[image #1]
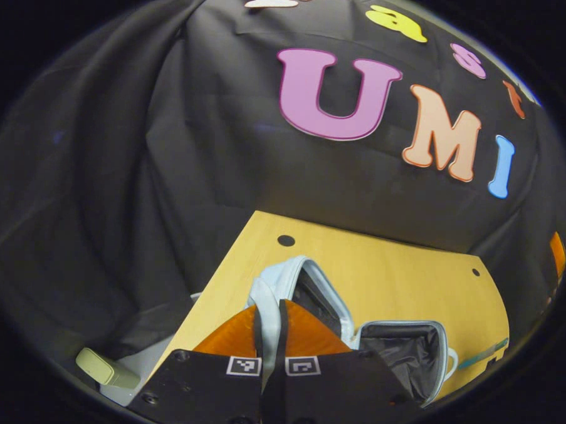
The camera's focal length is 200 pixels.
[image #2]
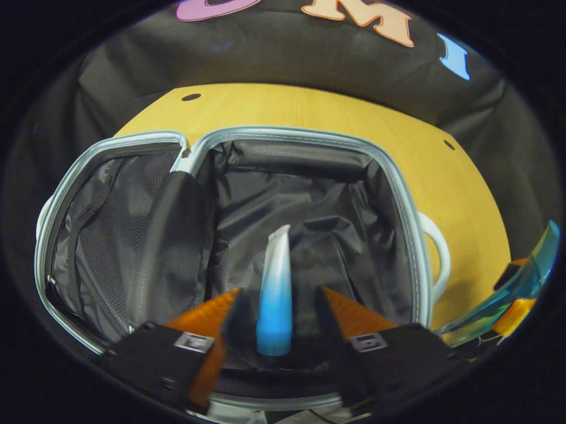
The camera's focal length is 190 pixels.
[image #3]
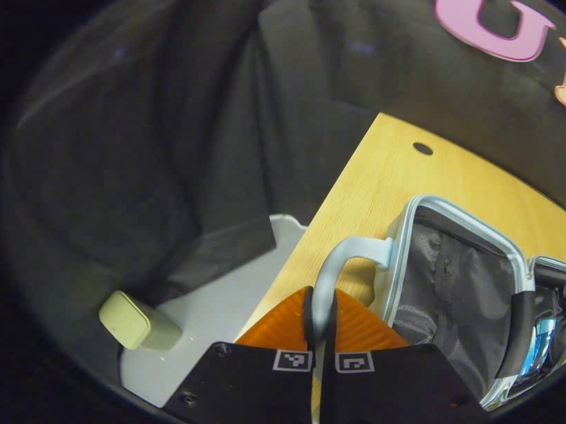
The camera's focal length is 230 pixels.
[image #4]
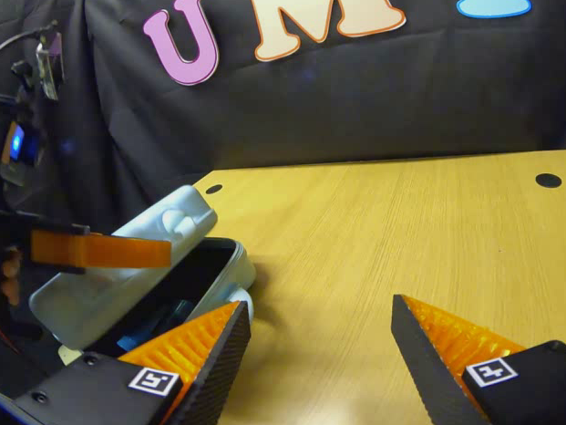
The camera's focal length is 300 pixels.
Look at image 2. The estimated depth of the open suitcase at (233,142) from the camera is 195 mm.
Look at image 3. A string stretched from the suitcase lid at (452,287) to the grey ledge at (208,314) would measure 950 mm.
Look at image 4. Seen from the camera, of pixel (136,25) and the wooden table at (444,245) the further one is pixel (136,25).
